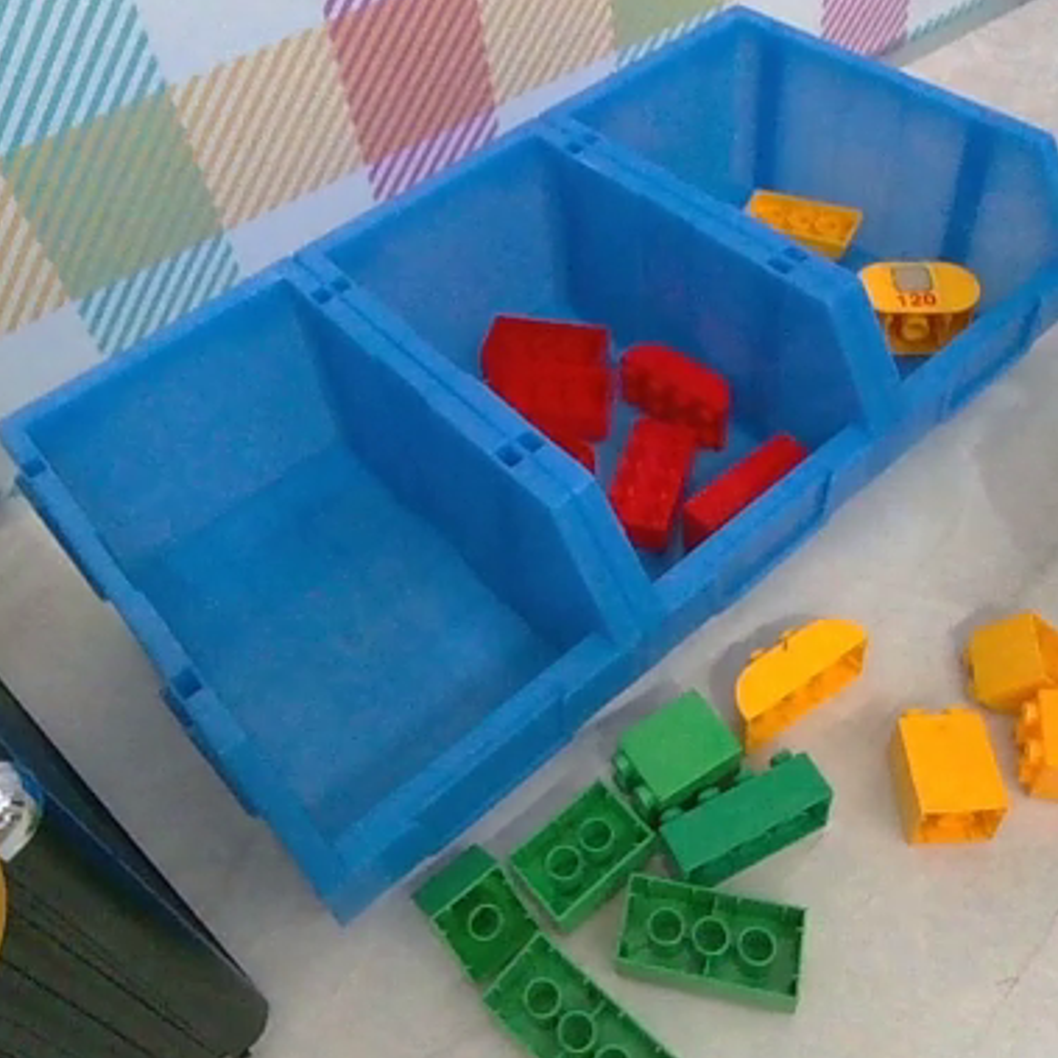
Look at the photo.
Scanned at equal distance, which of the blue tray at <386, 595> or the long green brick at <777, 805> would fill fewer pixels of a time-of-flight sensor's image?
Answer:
the long green brick
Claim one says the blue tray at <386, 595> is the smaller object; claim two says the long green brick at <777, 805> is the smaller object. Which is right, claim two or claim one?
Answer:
claim two
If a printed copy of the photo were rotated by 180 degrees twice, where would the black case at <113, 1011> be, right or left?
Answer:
left
